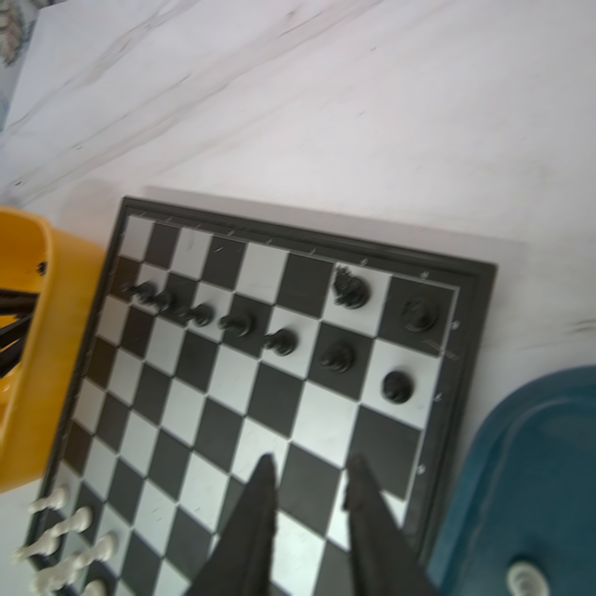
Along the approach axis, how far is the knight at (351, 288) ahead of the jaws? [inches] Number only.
3.9
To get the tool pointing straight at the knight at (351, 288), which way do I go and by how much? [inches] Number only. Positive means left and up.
[-1.0, 0.1]
